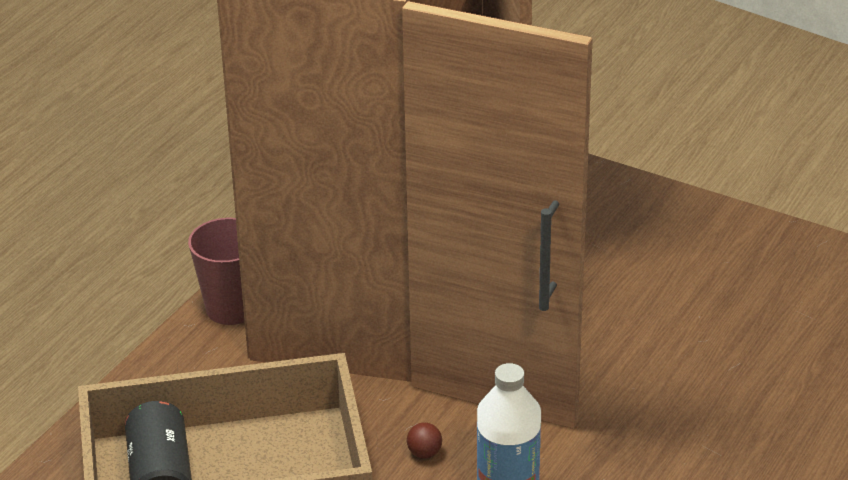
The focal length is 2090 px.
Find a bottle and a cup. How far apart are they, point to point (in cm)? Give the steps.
Bottle: pixel (508, 429), depth ≈ 218.1 cm
Cup: pixel (218, 269), depth ≈ 246.2 cm
Offset across the image ≈ 36.9 cm
Depth offset = 246.2 - 218.1 = 28.1 cm
Straight-line distance = √(offset across the image² + depth offset²) = √(36.9² + 28.1²) = 46.4 cm
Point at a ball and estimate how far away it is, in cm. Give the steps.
Pixel: (424, 440)
Opposite edges: (424, 422), (424, 457)
Size in pixels = 457 - 422 = 35 px
Actual size ≈ 3.9 cm
Depth = focal length · actual size / size in pixels = 2090 · 3.9 / 35 = 232.9 cm
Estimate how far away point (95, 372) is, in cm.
386.0
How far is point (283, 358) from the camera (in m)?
2.459
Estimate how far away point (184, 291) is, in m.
4.051
